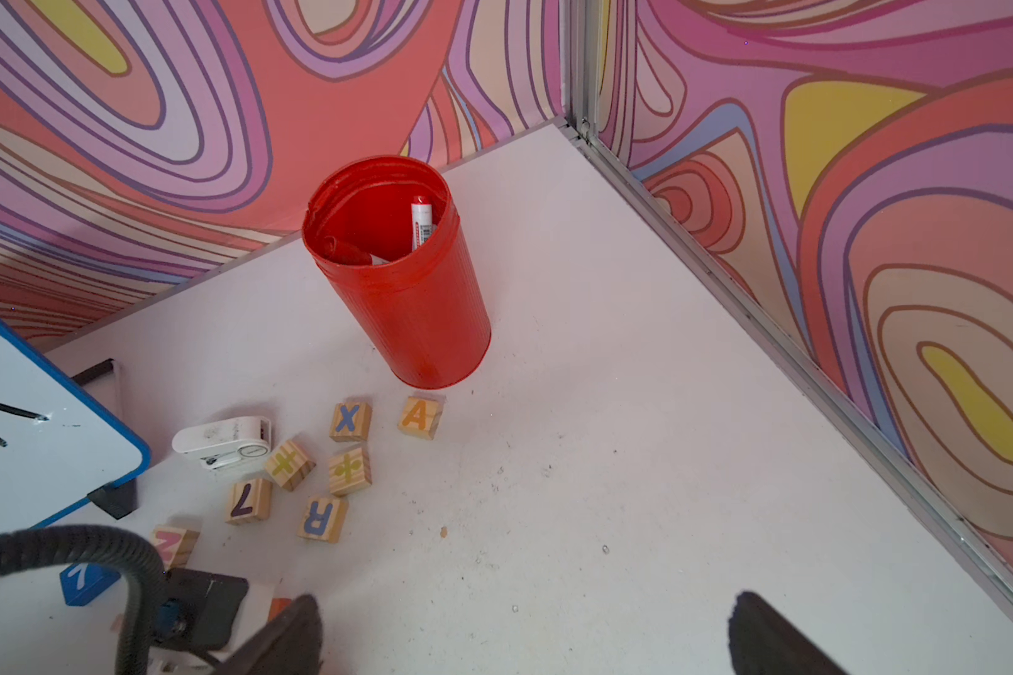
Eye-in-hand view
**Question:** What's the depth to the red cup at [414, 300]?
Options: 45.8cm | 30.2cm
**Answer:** 30.2cm

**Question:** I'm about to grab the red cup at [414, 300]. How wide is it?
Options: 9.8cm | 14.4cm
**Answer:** 9.8cm

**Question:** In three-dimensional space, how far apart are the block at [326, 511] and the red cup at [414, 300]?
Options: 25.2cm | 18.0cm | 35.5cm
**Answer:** 18.0cm

